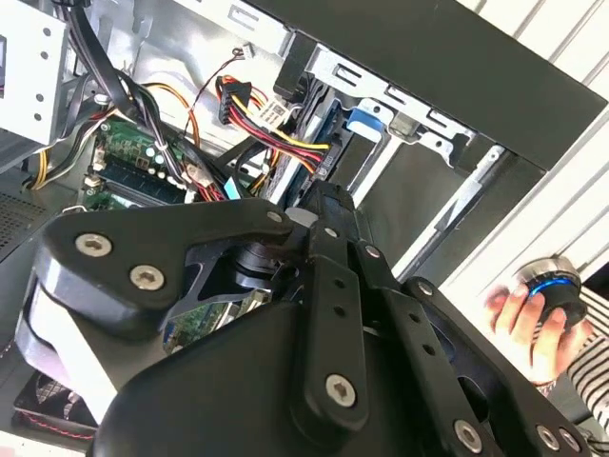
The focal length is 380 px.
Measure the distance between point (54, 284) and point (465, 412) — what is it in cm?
7.8

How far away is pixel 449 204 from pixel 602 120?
0.257 meters

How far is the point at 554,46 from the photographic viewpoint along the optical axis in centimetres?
30.7

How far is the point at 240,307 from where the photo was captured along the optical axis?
1.161ft

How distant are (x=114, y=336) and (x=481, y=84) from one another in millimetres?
159

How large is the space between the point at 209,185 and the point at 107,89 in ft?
0.354

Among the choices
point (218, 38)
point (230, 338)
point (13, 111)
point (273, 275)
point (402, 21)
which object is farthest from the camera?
point (218, 38)

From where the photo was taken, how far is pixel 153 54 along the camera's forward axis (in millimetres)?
313

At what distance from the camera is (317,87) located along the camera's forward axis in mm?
247

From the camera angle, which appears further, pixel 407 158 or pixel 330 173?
pixel 407 158

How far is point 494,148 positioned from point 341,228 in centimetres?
9.7

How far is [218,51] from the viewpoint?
310 millimetres

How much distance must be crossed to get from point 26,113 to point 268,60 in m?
0.191

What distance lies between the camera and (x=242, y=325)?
2.96 inches

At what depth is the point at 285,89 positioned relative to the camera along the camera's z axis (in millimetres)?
162

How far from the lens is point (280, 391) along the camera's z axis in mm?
65

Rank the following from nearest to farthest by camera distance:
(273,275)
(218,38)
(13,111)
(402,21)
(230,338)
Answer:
(230,338)
(273,275)
(402,21)
(13,111)
(218,38)

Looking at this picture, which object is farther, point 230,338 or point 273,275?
point 273,275

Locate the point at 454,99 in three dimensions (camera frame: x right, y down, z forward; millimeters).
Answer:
(64, -54, 158)

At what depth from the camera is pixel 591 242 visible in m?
0.410

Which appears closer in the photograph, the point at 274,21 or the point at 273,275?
the point at 273,275

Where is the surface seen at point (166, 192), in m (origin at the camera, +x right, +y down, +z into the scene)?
(-0.124, -0.031, 0.343)

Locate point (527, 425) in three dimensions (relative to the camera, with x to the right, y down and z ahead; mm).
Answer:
(47, 42, 79)
